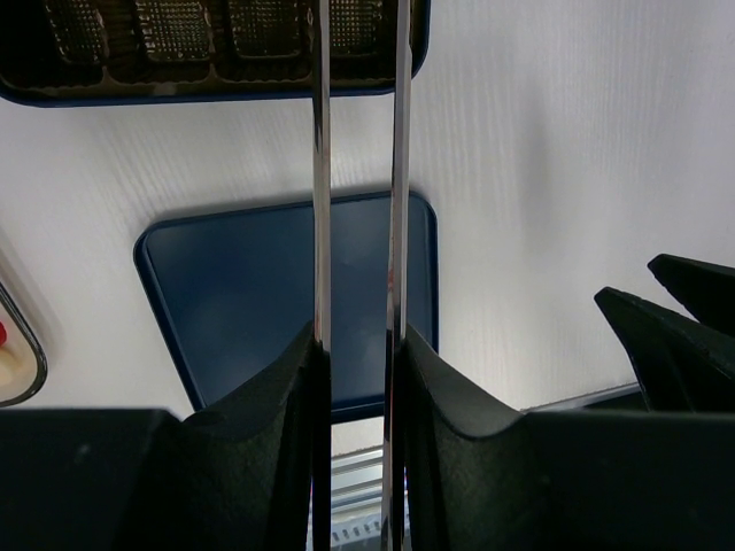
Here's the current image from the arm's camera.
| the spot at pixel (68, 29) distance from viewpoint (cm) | 21.3 |
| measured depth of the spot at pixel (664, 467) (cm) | 3.2 |
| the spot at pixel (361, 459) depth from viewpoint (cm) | 40.3 |
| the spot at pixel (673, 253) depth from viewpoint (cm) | 33.2 |
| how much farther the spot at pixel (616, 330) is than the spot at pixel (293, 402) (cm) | 11.5 |
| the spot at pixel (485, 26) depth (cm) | 23.9 |
